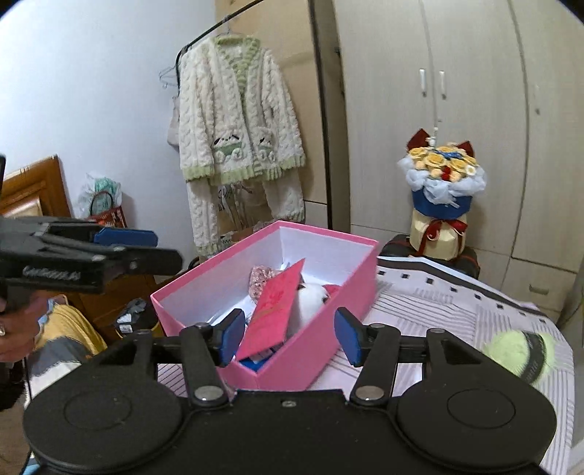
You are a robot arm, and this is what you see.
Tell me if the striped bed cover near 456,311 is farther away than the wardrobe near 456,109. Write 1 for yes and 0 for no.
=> 0
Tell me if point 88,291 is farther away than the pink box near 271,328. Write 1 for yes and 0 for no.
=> 0
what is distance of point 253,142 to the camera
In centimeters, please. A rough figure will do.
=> Its depth is about 107 centimeters.
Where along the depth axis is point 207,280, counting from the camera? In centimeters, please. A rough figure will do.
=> 41 centimeters.
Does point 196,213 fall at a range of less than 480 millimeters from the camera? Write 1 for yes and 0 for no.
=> 0
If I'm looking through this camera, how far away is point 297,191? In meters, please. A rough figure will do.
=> Estimated at 1.36 meters.
